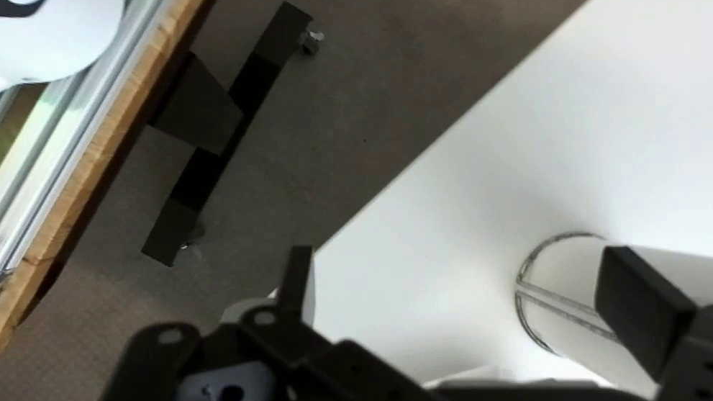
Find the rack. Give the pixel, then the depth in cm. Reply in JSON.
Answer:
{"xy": [564, 271], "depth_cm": 45.2}

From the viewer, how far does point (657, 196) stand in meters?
0.532

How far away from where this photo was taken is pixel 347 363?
9.2cm

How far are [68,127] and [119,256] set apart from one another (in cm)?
88.7

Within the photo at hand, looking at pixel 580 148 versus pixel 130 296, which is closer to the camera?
pixel 580 148

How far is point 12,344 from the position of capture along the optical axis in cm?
123.9

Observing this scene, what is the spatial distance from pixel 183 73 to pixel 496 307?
1.442 ft

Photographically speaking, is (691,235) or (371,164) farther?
(371,164)

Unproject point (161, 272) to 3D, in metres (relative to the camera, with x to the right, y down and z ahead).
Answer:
(-0.465, 0.172, 1.259)

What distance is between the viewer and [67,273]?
1.246 m

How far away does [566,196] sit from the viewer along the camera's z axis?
1.723 ft

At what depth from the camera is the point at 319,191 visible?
128.2cm

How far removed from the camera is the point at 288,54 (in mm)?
1150

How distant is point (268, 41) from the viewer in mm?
1143

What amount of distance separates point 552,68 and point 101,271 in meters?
1.120

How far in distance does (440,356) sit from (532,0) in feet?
3.620

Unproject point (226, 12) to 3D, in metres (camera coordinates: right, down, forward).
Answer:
(-0.309, -0.446, 1.260)

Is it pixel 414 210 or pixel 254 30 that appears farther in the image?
pixel 254 30
